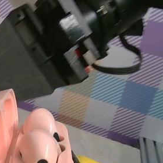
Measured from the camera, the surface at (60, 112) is 77cm away.
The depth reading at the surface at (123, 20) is 21cm.
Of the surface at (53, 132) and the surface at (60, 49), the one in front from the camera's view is the surface at (53, 132).
